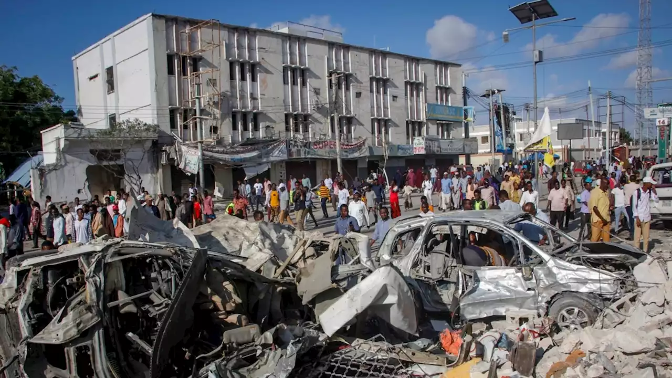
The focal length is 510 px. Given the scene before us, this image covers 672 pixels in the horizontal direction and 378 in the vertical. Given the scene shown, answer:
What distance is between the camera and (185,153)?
25328 millimetres

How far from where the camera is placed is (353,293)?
230 inches

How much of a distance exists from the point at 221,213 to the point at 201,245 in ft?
45.6

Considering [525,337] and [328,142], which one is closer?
[525,337]

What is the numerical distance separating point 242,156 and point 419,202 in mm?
9674

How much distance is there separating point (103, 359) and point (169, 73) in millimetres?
24945

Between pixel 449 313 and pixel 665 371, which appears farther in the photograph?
pixel 449 313

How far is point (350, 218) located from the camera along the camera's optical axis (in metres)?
10.6

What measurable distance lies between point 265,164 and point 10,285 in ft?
76.3

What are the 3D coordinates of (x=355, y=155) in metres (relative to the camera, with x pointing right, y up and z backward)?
(1.29, 2.18, -33.31)

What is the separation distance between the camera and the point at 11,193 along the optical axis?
2552 cm

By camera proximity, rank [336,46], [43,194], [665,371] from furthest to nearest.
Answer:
[336,46] → [43,194] → [665,371]

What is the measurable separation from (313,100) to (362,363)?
95.5ft

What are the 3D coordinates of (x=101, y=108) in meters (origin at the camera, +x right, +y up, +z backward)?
(-14.76, 5.03, -31.97)

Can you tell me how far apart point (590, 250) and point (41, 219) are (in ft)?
50.5

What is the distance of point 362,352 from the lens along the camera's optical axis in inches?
229

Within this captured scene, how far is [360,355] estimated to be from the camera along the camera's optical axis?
579 cm

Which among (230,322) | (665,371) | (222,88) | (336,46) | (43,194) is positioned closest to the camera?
(665,371)

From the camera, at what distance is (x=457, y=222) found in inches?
279

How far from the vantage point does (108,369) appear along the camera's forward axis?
4691 millimetres

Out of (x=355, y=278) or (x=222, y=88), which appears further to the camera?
(x=222, y=88)

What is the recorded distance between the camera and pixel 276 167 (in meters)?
30.6

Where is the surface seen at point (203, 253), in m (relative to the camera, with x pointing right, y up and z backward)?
(-1.43, -0.70, -5.50)
